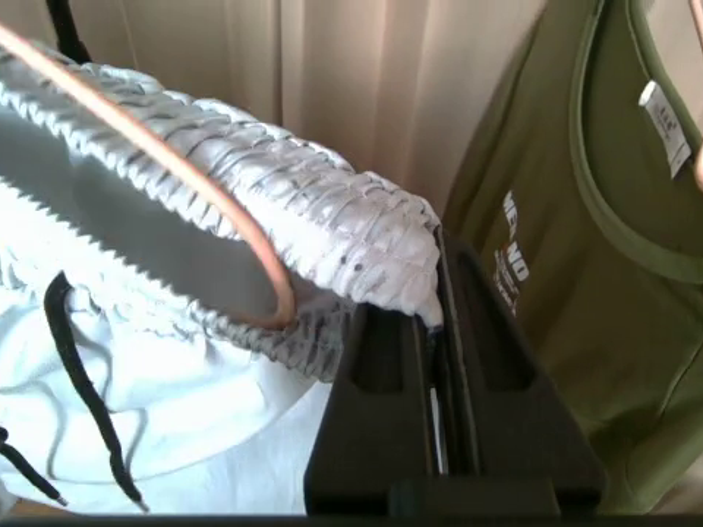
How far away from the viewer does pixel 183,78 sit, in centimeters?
69.9cm
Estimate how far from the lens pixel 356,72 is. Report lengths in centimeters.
59.5cm
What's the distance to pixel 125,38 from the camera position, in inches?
27.2in
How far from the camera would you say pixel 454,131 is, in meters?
0.608m
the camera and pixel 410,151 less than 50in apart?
yes
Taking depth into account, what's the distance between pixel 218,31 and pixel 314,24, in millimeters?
140mm
